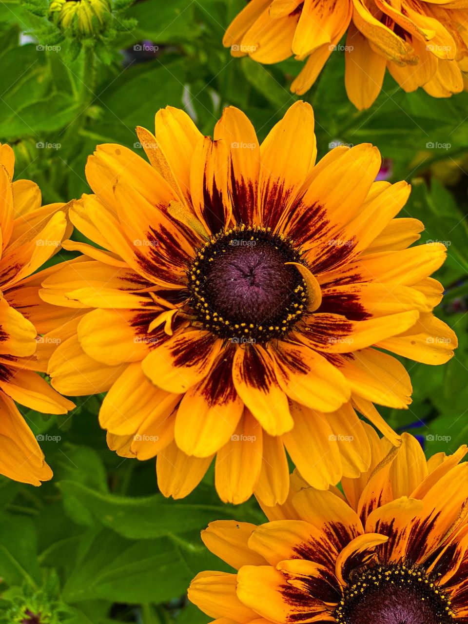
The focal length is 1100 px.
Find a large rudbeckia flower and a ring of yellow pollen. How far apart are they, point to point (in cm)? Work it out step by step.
Large rudbeckia flower: at (244, 302), depth ≈ 24.9 cm
Ring of yellow pollen: at (247, 285), depth ≈ 24.9 cm
Difference in the image plane ≈ 0.4 cm
Depth difference = 24.9 − 24.9 = 0.0 cm
Straight-line distance = √(difference in the image plane² + depth difference²) = √(0.4² + 0.0²) = 0.4 cm
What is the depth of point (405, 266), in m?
0.241
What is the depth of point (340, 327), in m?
0.248
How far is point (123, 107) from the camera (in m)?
0.327
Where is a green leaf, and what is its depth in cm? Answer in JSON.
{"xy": [148, 513], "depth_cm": 28.1}
